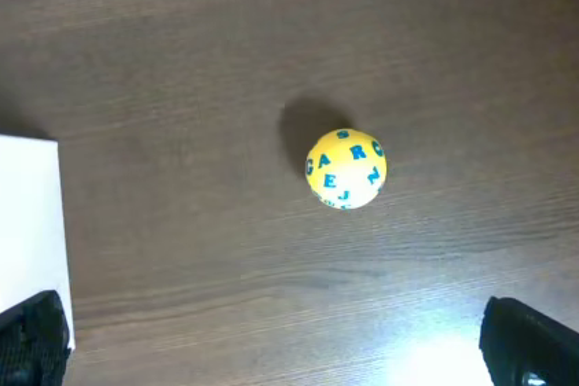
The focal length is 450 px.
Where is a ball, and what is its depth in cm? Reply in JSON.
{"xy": [347, 155], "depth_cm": 34.5}
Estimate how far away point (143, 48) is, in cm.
40.4
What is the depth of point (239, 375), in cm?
39.8
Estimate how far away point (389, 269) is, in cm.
40.6
